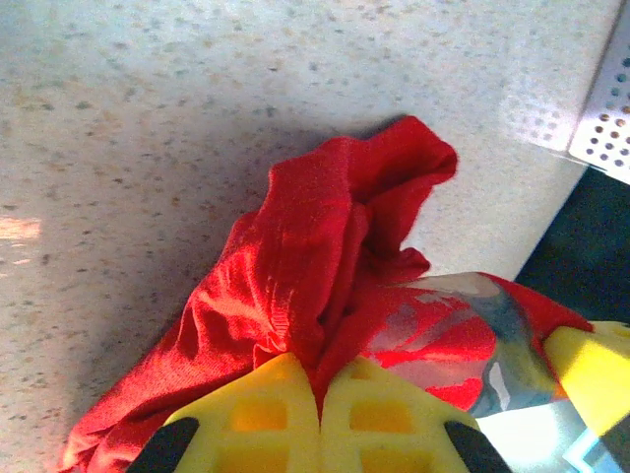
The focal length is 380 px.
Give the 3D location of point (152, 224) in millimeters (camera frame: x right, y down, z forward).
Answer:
(-63, -5, 147)

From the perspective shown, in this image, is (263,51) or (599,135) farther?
(599,135)

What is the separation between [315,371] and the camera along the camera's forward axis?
80 mm

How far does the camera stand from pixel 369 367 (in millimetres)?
82

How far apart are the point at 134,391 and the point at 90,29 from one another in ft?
0.40

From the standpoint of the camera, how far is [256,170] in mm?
167

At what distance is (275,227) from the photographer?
10.9 centimetres

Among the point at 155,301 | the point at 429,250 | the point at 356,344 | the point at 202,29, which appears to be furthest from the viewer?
the point at 429,250

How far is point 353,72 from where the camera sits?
17.4 cm

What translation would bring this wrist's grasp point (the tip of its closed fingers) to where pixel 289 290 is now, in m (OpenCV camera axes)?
(-0.007, -0.021, 0.002)

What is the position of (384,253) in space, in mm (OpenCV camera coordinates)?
(40, 10, 222)

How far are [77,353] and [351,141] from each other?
0.15m

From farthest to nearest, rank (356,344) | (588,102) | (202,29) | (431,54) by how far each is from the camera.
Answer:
(588,102) → (431,54) → (202,29) → (356,344)

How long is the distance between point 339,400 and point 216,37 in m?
0.12

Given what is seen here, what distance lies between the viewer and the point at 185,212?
0.506 feet

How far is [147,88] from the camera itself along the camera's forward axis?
4.77 inches

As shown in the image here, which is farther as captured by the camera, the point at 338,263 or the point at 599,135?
the point at 599,135

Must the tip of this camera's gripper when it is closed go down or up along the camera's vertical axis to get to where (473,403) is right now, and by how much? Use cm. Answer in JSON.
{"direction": "down", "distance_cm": 2.3}

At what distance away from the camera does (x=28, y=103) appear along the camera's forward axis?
0.340ft

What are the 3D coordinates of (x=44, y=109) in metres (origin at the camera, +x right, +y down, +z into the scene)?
(-0.076, -0.035, 0.107)

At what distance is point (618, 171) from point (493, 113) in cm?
23.8

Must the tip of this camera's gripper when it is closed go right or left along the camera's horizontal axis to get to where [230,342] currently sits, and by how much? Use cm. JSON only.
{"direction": "left", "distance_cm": 2.7}

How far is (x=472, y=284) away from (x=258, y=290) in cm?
9.8

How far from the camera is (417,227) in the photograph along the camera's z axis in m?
0.30

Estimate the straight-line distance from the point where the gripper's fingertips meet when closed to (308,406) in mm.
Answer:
27

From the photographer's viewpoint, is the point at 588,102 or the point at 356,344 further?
the point at 588,102

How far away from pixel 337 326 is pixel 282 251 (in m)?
0.03
